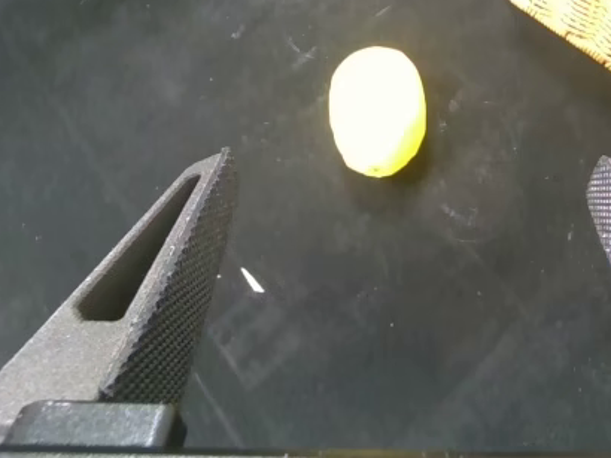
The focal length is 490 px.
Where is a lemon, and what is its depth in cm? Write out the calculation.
Position in the image: (377, 109)
Opposite edges: (377, 46), (377, 176)
Size in pixels = 176 − 46 = 130 px
Physical size ≈ 8.4 cm
Depth = focal length × physical size / size in pixels = 490 × 8.4 / 130 = 31.7 cm
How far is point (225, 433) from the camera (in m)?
0.291
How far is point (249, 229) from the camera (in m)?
0.330
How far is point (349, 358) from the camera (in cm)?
29.2
